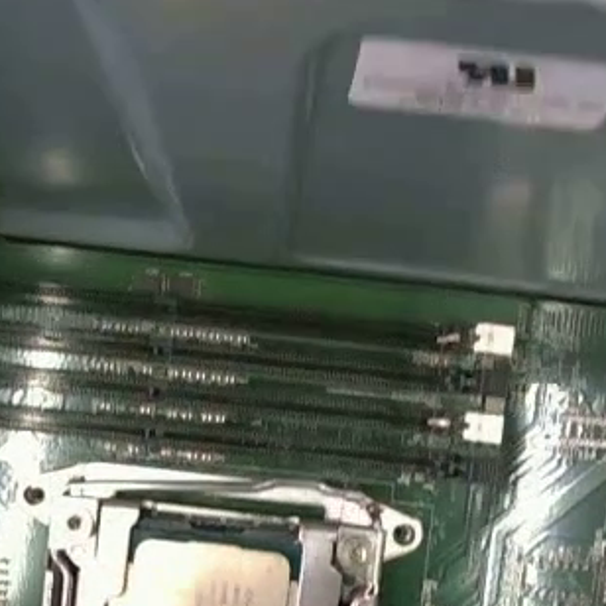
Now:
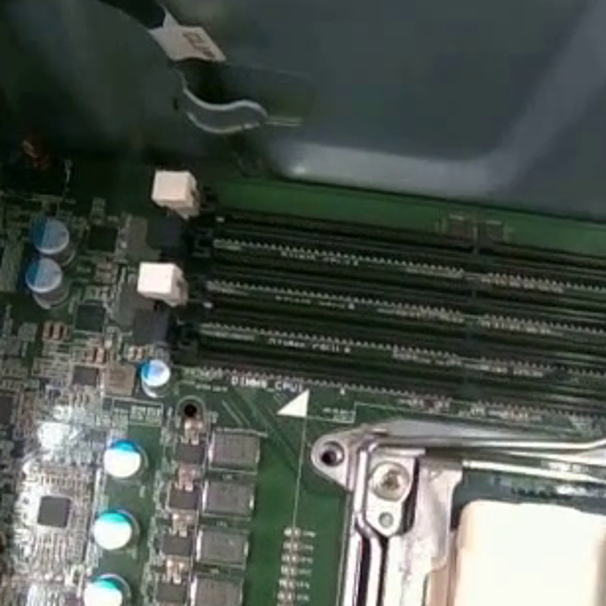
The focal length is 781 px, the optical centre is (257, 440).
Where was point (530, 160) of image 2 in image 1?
[190, 232]
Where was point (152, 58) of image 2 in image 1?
out of view
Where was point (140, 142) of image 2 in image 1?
out of view
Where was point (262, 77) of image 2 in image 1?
out of view
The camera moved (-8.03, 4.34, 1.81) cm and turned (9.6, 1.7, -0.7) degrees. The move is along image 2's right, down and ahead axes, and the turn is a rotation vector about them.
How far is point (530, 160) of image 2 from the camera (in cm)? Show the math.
Match in image 1: (190, 232)
Lens distortion: small
Without the rotation = (190, 232) rotated by (-9.6, -1.7, 0.7) degrees = (171, 366)
Disparity in x = 171 − 530 = -359 px
Pixels from centre = 171 − 257 = -86 px
Depth = (focal length × move right − pixels from centre × move ahead) ÷ disparity = (781 × (-8.03) − (-86) × 1.81) ÷ (-359) = (-6271.43 − (-155.66)) ÷ (-359) = -6115.77 ÷ (-359) = 17.0 cm
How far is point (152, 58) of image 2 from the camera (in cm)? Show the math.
Match in image 1: out of view, so can't triangulate
Depth by eye ≈ 14.7 cm
